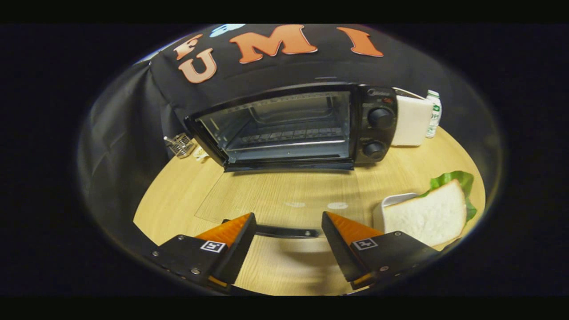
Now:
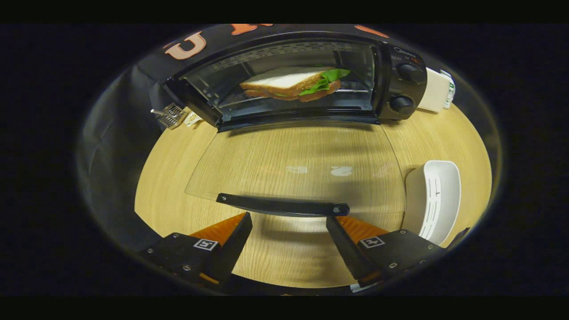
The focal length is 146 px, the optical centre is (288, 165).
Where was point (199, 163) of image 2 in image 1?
[205, 194]
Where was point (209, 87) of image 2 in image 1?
[219, 130]
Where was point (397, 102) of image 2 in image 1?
[368, 149]
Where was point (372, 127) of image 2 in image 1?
[349, 171]
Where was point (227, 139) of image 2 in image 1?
[231, 178]
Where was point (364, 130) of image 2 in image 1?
[342, 174]
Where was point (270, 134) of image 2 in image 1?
[266, 176]
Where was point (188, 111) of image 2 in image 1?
[196, 143]
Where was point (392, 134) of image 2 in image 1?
[367, 176]
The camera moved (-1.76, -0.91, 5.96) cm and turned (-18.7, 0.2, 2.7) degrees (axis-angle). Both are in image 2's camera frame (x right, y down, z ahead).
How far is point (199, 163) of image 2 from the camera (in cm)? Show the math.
Match in image 1: (205, 194)
Lens distortion: too large to triangulate
Depth by eye ≈ 28.1 cm
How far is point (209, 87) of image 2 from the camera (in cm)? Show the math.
Match in image 1: (219, 130)
Lens distortion: too large to triangulate
Depth by eye ≈ 19.9 cm
